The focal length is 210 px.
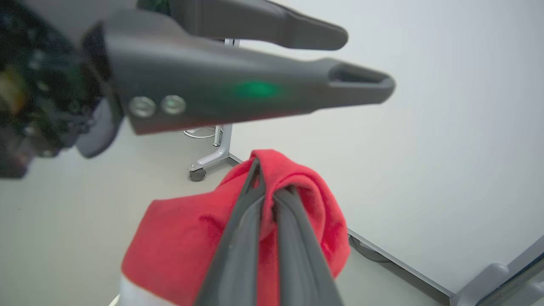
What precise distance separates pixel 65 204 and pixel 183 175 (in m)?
0.387

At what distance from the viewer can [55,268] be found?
487 mm

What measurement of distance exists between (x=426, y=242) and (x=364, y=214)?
0.180m

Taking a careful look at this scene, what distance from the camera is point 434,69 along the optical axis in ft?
1.524

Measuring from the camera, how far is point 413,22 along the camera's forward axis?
462mm

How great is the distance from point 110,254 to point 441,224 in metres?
0.906

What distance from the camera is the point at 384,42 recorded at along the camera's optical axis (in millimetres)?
506

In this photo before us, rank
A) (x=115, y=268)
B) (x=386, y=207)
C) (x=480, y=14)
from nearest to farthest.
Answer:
(x=480, y=14) → (x=115, y=268) → (x=386, y=207)

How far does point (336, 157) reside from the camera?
2.198 ft

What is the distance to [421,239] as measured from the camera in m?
0.589

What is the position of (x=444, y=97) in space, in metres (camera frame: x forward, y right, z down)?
(0.469, 0.407, -0.127)

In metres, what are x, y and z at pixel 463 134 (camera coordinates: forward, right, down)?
(0.468, 0.452, -0.041)

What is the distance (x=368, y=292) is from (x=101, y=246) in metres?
0.792

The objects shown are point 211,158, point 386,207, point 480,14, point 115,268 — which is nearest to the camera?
point 480,14

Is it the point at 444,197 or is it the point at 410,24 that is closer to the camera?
the point at 410,24

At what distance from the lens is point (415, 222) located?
0.587 m

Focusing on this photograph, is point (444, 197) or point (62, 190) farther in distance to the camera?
point (62, 190)

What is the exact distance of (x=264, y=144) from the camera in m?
0.828

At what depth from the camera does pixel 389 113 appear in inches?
21.50

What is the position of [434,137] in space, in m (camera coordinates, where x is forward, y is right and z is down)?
(0.503, 0.407, -0.036)

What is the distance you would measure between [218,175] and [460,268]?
88.3cm

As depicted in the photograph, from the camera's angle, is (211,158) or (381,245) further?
(211,158)

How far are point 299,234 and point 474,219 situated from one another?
68.5 centimetres
